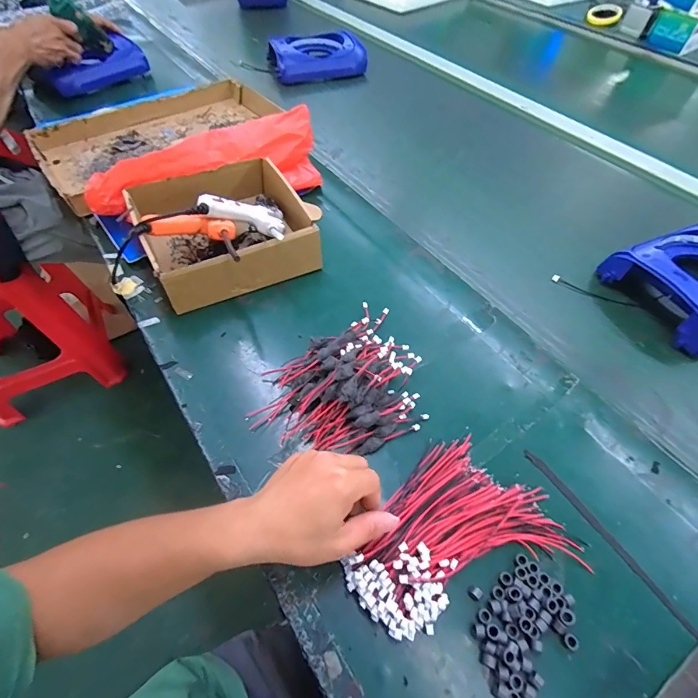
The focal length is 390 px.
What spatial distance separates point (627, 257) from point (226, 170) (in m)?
0.577

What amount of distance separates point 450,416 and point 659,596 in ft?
0.745

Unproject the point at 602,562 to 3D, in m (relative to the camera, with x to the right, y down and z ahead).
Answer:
(0.226, 0.191, 0.352)

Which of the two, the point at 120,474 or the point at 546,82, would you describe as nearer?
the point at 120,474

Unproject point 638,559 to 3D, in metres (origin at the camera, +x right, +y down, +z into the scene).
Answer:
(0.260, 0.189, 0.354)

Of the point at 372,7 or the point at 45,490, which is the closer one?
the point at 45,490

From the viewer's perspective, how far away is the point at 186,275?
45.7cm

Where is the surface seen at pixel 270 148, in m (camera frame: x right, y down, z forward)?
(-0.121, -0.306, 0.588)

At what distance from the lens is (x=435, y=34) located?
128.2cm

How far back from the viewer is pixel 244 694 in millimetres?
385

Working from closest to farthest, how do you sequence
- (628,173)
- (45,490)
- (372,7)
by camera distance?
1. (628,173)
2. (45,490)
3. (372,7)

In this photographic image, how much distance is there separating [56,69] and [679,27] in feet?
4.564

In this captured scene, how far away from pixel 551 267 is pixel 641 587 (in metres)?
0.410

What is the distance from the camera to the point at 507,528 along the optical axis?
0.356 m

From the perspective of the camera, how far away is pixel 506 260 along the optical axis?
59.6 cm

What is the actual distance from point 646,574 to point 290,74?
104.6 cm

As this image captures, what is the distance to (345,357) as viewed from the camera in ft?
1.365

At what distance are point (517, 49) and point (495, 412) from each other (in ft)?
4.733

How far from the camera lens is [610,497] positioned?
38.5 cm

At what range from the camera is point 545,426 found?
42.7cm

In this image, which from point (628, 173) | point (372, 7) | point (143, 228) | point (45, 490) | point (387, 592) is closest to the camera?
point (387, 592)

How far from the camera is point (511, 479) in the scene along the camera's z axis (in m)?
0.390

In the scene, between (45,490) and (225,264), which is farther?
(45,490)
